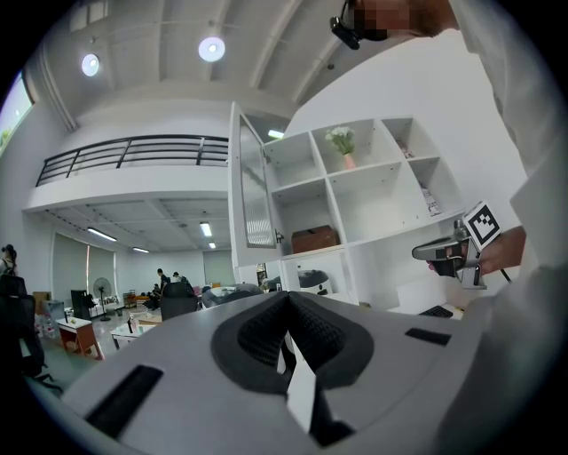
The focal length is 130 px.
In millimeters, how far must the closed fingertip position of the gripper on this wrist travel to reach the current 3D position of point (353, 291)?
489

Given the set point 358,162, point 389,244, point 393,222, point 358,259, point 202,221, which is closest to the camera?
point 393,222

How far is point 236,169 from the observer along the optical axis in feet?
1.204

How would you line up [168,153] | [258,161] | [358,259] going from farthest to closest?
1. [168,153]
2. [358,259]
3. [258,161]

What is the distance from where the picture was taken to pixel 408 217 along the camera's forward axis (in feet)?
1.782

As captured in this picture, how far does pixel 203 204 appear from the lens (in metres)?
2.497

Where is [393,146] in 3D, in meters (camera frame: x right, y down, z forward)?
(0.543, -0.399, 0.503)

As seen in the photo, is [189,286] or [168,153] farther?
[168,153]

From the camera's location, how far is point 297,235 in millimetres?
673

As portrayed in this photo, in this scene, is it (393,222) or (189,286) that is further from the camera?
(189,286)

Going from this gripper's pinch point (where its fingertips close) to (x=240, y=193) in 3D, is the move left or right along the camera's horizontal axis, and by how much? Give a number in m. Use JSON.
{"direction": "left", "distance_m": 0.134}

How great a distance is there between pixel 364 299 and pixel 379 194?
1031mm

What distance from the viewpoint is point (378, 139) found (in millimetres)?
600

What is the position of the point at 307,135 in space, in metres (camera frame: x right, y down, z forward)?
(0.126, -0.512, 0.672)

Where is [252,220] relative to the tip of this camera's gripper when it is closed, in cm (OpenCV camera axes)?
(-10.8, -6.8, 28.9)

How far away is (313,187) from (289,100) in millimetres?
4569

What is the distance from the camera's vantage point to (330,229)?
57.2 cm

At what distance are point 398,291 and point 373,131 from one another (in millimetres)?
951

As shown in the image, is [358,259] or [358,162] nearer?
[358,162]

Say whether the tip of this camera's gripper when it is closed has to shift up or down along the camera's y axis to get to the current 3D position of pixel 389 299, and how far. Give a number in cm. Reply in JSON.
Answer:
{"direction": "down", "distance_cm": 58.1}

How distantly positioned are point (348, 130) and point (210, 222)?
10.873 ft

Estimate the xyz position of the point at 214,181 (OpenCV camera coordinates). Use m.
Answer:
(-1.069, -0.661, 1.828)

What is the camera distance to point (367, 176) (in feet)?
1.966

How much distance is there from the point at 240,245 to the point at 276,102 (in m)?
4.546

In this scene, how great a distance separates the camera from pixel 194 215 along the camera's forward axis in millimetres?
2800

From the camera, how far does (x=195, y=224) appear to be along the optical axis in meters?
2.888

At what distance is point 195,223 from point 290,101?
14.702ft
